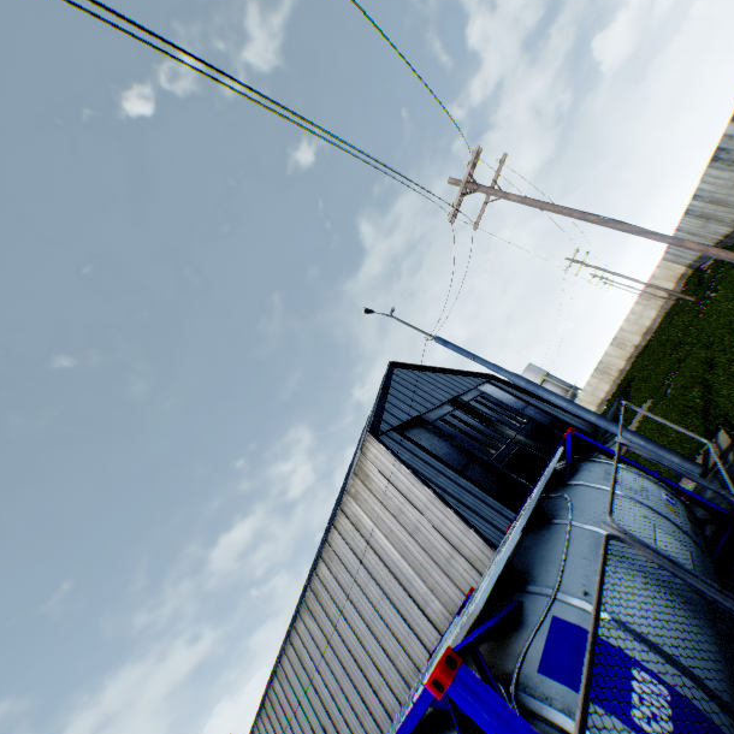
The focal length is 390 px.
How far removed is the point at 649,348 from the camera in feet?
125

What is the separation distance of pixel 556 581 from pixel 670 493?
4.46 m

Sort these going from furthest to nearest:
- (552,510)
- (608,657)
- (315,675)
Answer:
(315,675) > (552,510) > (608,657)

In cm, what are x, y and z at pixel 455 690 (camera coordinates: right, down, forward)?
(64, 232, 277)

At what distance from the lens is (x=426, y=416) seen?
87.8 feet

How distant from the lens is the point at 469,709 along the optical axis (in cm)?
272

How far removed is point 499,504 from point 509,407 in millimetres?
15095

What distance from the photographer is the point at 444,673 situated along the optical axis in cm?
279

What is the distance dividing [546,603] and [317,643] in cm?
2801

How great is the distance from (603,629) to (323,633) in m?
27.0

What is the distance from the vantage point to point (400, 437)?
2335cm

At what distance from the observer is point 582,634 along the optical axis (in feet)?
11.9

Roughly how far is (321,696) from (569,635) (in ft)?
98.8

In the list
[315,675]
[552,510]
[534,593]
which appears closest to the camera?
[534,593]

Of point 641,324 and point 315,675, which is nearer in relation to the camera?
point 315,675

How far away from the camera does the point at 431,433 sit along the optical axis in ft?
85.8

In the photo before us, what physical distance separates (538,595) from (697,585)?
177 cm

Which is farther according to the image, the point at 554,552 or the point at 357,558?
the point at 357,558

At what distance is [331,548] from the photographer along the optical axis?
24.7m

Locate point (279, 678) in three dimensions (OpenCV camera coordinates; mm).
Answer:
(-6765, 24215, 29834)

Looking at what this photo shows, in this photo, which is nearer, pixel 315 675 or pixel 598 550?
pixel 598 550

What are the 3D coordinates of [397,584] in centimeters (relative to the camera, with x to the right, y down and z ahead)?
(166, 1166, 2065)

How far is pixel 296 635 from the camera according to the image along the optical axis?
91.8 ft
